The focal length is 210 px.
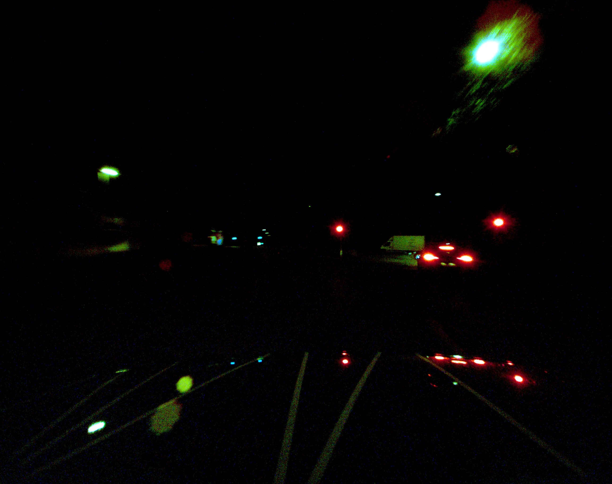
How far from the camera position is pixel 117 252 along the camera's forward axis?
16.2m

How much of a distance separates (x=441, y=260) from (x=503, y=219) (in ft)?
219

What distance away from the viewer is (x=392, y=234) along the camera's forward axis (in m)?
47.4

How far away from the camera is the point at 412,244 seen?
3258 centimetres

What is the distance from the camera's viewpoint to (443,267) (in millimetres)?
8360

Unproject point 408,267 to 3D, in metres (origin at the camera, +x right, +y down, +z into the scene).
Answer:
(8.65, 1.94, 18.39)

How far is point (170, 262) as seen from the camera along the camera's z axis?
51.7ft

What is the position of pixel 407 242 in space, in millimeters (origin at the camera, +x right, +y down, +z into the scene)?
(15446, -367, 32953)

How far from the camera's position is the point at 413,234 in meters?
45.4

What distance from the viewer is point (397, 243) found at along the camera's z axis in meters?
33.8

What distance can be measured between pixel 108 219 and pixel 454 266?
21.1 metres

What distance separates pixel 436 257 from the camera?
8.87 m

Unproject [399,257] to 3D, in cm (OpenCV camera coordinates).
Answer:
(1387, 198, 3229)

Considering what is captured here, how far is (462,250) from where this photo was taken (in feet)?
137
